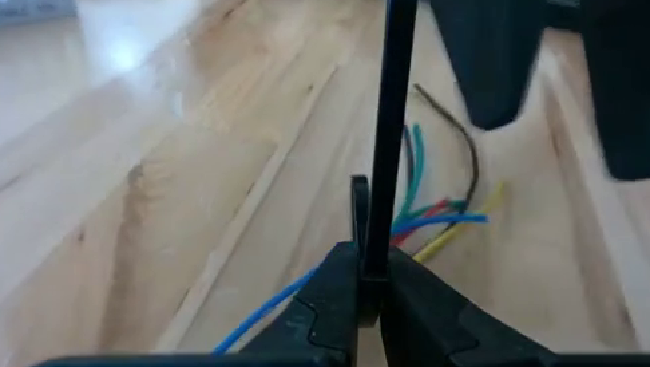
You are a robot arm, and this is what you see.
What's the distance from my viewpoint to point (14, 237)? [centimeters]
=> 14.0 centimeters
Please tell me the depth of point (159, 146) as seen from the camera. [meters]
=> 0.184 meters
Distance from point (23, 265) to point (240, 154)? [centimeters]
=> 8.7 centimeters
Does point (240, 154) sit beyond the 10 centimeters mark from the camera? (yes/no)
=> yes
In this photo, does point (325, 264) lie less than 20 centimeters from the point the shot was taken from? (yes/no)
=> yes
